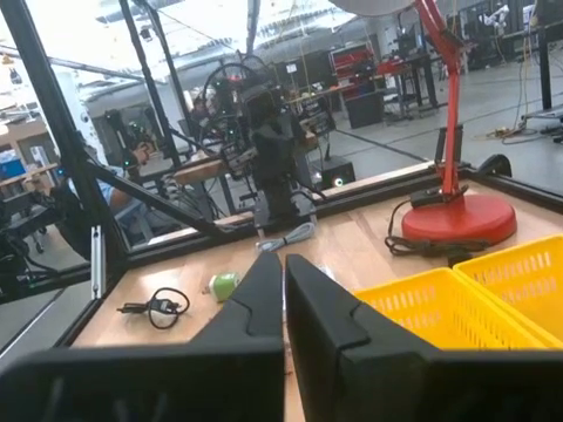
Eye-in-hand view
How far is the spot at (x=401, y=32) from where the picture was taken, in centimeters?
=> 474.6 centimeters
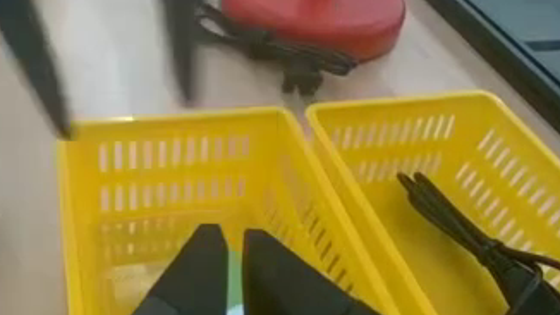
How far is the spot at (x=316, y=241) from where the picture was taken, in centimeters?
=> 25.7 centimeters
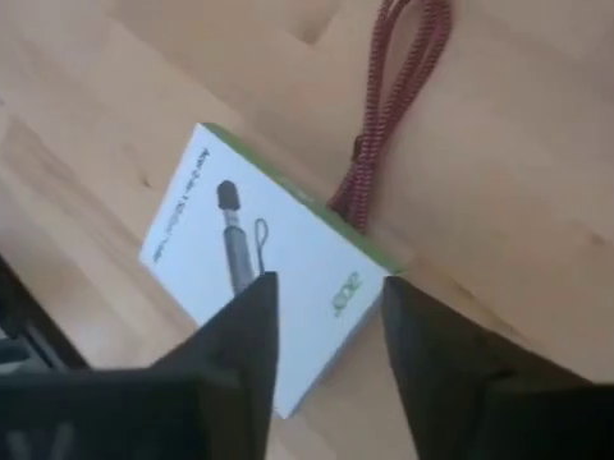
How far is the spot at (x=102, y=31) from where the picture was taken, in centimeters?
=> 25.6 centimeters
